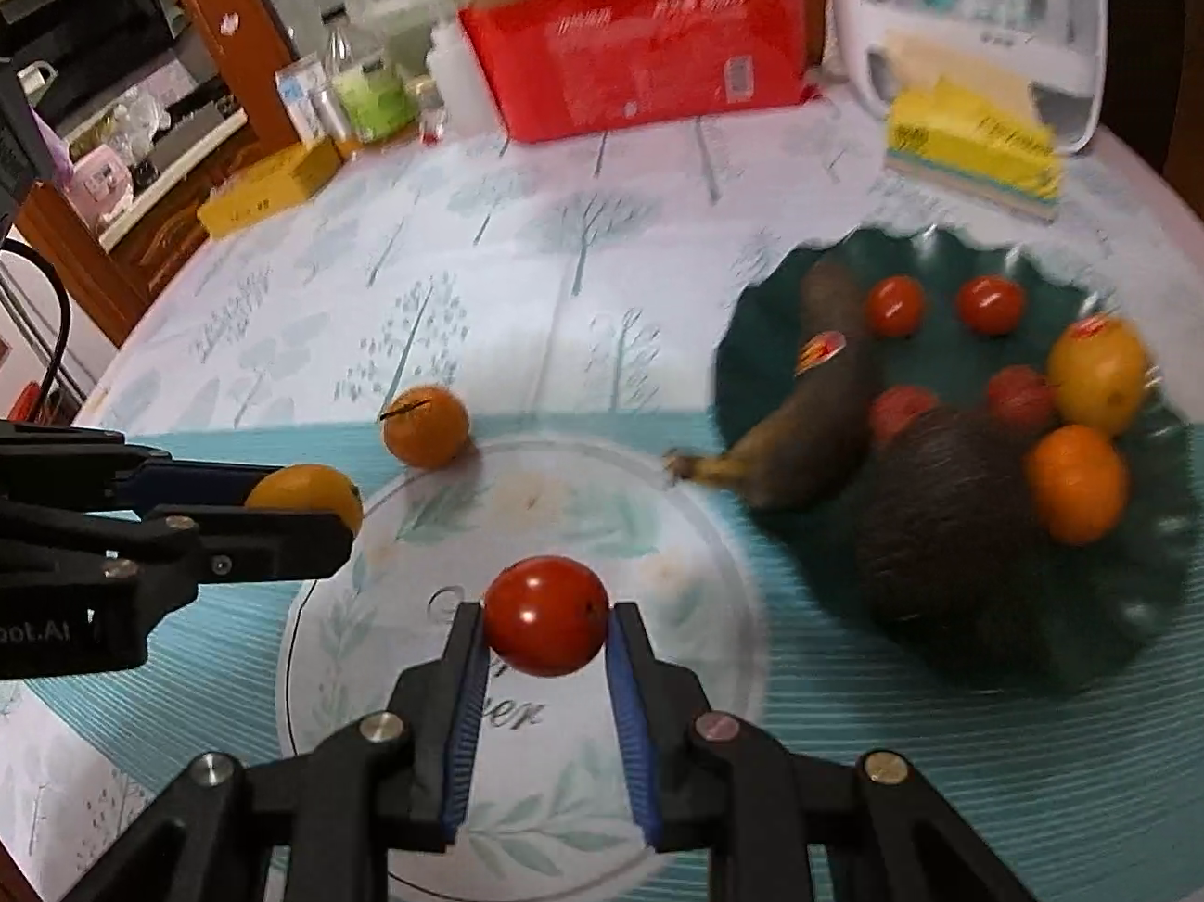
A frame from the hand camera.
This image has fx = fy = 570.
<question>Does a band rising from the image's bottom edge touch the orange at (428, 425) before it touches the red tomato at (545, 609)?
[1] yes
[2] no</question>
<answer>2</answer>
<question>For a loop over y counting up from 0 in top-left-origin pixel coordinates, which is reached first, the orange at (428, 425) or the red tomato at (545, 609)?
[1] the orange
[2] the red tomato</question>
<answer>1</answer>
